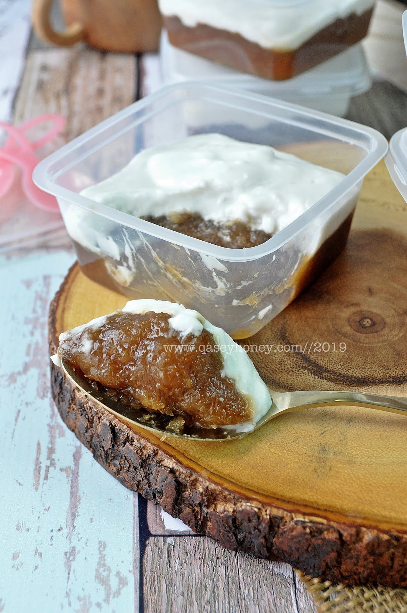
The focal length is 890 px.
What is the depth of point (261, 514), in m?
0.264
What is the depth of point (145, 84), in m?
0.515
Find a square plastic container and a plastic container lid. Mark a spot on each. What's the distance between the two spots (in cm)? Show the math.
Square plastic container: pixel (195, 259), depth ≈ 29.8 cm
Plastic container lid: pixel (303, 85), depth ≈ 43.6 cm
Difference across the image ≈ 10.5 cm
Depth difference = 43.6 − 29.8 = 13.8 cm
Distance = √(difference across the image² + depth difference²) = √(10.5² + 13.8²) = 17.3 cm
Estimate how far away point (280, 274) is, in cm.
30.6
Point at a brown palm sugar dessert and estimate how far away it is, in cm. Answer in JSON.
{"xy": [166, 364], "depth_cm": 27.6}
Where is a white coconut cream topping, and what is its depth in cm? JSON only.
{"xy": [217, 183], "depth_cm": 31.9}
